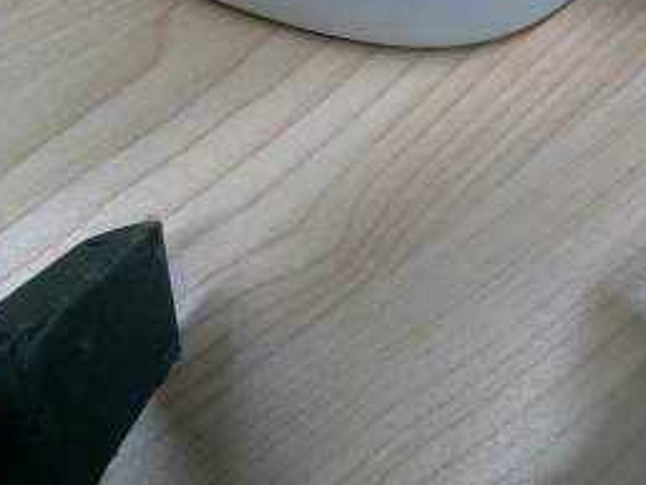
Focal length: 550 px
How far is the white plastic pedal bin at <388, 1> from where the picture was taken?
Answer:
Approximately 11.1 cm.
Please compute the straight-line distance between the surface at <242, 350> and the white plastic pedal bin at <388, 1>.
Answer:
The distance is about 7.4 cm.
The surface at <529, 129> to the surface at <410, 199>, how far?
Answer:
I'd say 3.1 cm.
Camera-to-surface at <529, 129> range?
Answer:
It's about 11.4 cm away.
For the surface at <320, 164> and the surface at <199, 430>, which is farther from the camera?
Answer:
That's the surface at <320, 164>.
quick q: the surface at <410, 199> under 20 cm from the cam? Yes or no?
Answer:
yes
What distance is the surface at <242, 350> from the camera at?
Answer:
9.9 cm, roughly.
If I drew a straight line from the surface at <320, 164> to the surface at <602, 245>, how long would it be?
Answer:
Around 5.9 cm.
